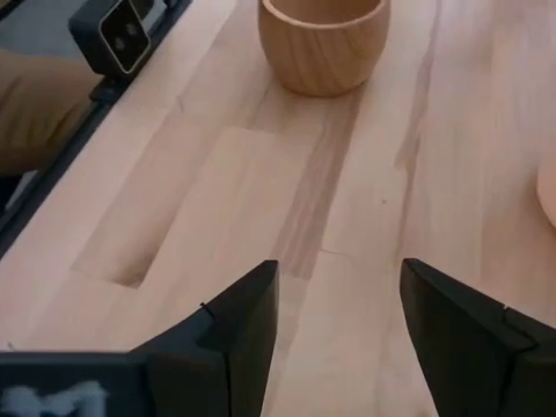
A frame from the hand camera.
Question: How far off is the spot at pixel (297, 137) from whoever took this picture?
Answer: Roughly 27.0 centimeters from the viewpoint.

Question: How far off is the spot at pixel (216, 45) from whoever took this picture?
Answer: Roughly 32.9 centimeters from the viewpoint.

Question: How far off is the spot at pixel (12, 287) from whoever took this picture?
Answer: Roughly 22.8 centimeters from the viewpoint.

Question: How far off is the spot at pixel (55, 240) from whoever took this picture?
Answer: Roughly 24.2 centimeters from the viewpoint.

